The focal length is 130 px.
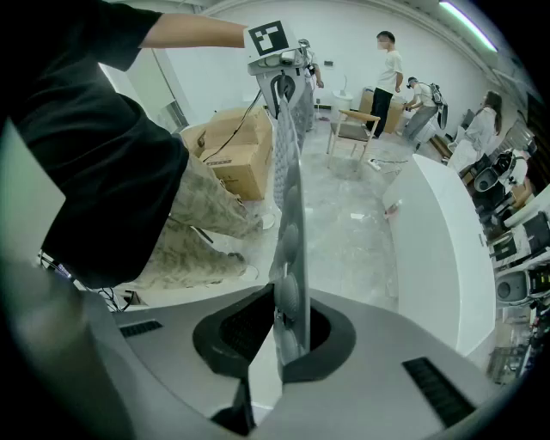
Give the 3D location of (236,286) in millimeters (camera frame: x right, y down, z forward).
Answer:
(-327, 541, 947)

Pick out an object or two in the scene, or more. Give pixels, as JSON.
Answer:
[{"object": "tub", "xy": [438, 249]}, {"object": "mat", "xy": [290, 206]}]

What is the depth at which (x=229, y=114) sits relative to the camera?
1.03 metres

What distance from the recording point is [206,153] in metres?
1.10

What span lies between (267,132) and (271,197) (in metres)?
0.68

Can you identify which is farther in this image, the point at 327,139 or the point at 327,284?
the point at 327,139

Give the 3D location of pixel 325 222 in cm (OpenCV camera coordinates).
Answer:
(42.5, 2.6, 111.6)

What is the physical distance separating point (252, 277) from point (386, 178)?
188.1 centimetres

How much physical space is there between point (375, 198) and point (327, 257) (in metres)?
0.87

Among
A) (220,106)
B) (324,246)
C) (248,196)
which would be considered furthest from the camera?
(220,106)

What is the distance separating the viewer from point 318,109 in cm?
242.0

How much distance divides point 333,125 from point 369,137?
15.71 inches

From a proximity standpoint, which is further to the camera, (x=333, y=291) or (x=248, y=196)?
(x=248, y=196)

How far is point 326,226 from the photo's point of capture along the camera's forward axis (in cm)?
109.6

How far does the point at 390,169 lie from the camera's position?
4.541 feet

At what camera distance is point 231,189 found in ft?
3.85

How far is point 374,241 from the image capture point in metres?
0.98

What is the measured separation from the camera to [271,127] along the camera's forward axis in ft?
4.09
